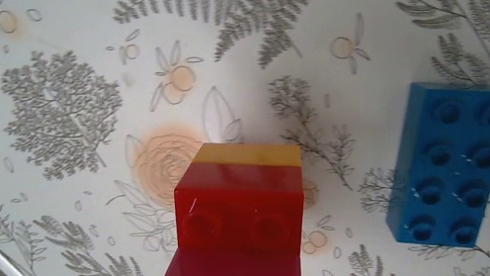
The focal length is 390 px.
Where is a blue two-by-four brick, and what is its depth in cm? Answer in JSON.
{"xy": [455, 127], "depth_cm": 13.8}
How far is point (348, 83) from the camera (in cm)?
15.9
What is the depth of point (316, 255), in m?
0.19
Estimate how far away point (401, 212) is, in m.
0.16
